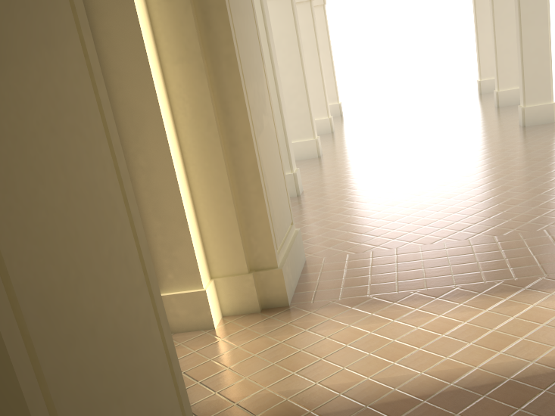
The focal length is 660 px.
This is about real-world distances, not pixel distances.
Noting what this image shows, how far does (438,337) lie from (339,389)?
1107mm

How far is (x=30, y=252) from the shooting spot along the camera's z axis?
102 inches

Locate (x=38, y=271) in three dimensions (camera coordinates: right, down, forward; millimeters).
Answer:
(-920, 248, 2617)

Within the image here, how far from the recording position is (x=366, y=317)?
6.30m

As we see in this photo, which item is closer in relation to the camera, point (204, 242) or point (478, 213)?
point (204, 242)

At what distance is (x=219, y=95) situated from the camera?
6572mm

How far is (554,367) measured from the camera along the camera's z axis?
476 cm

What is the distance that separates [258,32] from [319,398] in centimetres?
438

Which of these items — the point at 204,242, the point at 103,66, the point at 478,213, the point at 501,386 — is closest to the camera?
the point at 501,386

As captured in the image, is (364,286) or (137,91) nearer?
(137,91)

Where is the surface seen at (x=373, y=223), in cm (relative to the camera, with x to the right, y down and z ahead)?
(137, 22, 944)

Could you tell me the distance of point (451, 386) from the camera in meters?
4.78

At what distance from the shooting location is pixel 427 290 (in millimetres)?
6661

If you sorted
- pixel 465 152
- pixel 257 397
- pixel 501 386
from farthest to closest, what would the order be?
pixel 465 152 > pixel 257 397 > pixel 501 386

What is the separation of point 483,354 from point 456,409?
834mm

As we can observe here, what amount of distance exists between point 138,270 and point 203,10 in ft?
11.7

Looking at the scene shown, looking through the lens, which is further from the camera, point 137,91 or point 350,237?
point 350,237

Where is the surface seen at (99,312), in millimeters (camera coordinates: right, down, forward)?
(-804, 477, 3027)

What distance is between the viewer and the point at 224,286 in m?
6.93

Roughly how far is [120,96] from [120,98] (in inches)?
0.8

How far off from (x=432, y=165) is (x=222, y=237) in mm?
6821

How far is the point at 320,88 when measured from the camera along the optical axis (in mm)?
19154

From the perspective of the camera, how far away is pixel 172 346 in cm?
379
